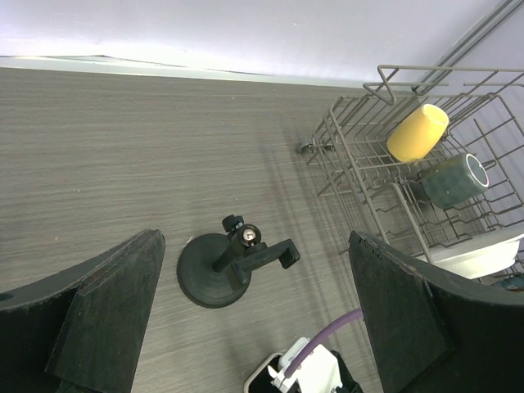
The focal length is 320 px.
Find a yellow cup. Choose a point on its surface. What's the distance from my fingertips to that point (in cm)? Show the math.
Where the fingertips would meet: pixel (255, 237), depth ~ 14.9 cm
Yellow cup: pixel (421, 130), depth ~ 60.4 cm
Ahead = object depth - fingertip depth = 60.4 - 14.9 = 45.5 cm
Right of the fingertips ~ 30.3 cm
Down from the fingertips ~ -14.6 cm
Total distance = sqrt(ahead**2 + right**2 + down**2) = sqrt(45.5**2 + 30.3**2 + (-14.6)**2) = 56.6 cm
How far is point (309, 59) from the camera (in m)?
0.732
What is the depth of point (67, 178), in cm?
46.8
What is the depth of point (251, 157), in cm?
59.7
